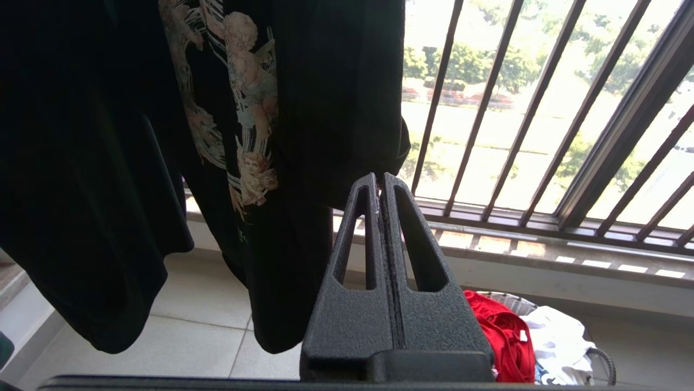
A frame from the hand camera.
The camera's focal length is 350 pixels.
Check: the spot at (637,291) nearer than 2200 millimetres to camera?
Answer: Yes.
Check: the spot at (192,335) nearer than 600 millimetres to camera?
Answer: No.
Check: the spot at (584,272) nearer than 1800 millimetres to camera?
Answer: Yes.
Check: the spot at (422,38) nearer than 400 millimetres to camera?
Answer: No.
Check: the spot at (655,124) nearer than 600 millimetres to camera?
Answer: No.
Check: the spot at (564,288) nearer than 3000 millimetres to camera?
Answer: Yes.
